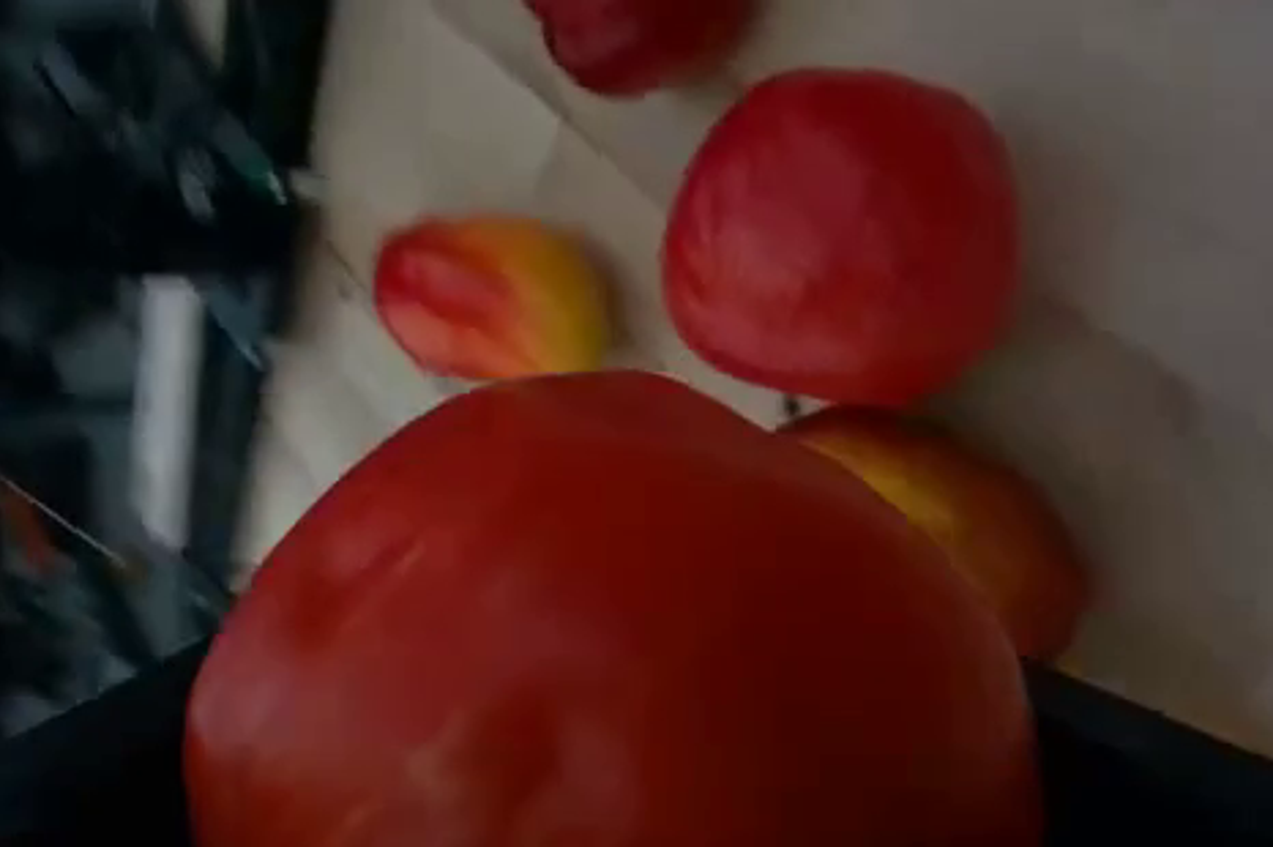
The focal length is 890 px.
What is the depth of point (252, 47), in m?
0.436
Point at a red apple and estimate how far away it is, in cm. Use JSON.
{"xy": [613, 695], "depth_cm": 5.9}
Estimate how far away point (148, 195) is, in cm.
45.2
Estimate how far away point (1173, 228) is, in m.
0.193
